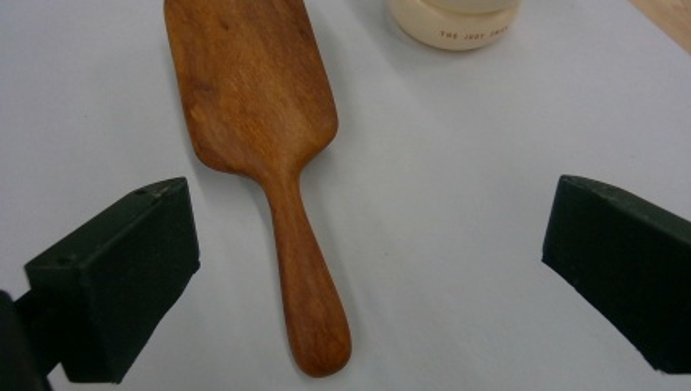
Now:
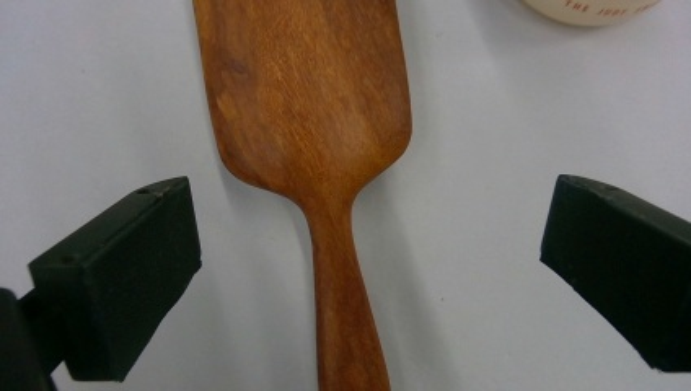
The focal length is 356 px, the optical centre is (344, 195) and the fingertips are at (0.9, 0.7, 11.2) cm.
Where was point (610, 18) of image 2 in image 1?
[475, 42]
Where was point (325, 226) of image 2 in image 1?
[278, 192]
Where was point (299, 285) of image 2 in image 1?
[264, 257]
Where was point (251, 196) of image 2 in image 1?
[221, 183]
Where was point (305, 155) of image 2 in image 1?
[258, 140]
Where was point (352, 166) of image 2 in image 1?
[294, 146]
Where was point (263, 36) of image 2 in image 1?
[222, 65]
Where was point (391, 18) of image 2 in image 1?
[313, 48]
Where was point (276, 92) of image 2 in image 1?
[233, 99]
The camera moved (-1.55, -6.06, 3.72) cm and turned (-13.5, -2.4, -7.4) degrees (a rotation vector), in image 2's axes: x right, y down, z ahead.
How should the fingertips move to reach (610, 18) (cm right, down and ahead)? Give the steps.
In image 1: (475, 42)
Lens distortion: small
With the camera's turn undone = (475, 42) rotated by (13.5, 2.4, 7.4) degrees = (540, -51)
Parallax in x = 540 − 610 = -70 px
Pixels from centre = 540 − 344 = 196 px
Depth = (focal length × move right − pixels from centre × move ahead) / parallax = (356 × (-1.55) − 196 × 3.72) / (-70) = (-551.8 − 729.12) / (-70) = -1280.92 / (-70) = 18.3 cm
Right of the camera ≈ 13.8 cm
Down from the camera ≈ -9.2 cm
Offset = (right, down, depth) − fingertips = (13.8, -9.2, 18.3) − (0.9, 0.7, 11.2) = (12.9, -9.9, 7.1) cm
Between the fingers? no
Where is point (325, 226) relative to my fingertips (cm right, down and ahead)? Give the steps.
In image 1: (278, 192)
Lens distortion: small
With the camera's turn undone = (278, 192) rotated by (13.5, 2.4, 7.4) degrees = (298, 99)
Parallax in y = 99 − 226 = -127 px
Pixels from centre = 99 − 195 = -96 px
Depth = (focal length × move down − pixels from centre × move ahead) / parallax = (356 × (-6.06) − (-96) × 3.72) / (-127) = (-2157.36 − (-357.12)) / (-127) = -1800.24 / (-127) = 14.2 cm
Right of the camera = (x − centre x) × depth / focal length = (325 − 344) × 14.2 / 356 = -0.8 cm
Down from the camera = (y − centre y) × depth / focal length = (226 − 195) × 14.2 / 356 = 1.2 cm
Offset = (right, down, depth) − fingertips = (-0.8, 1.2, 14.2) − (0.9, 0.7, 11.2) = (-1.7, 0.5, 3.0) cm
Between the fingers? no
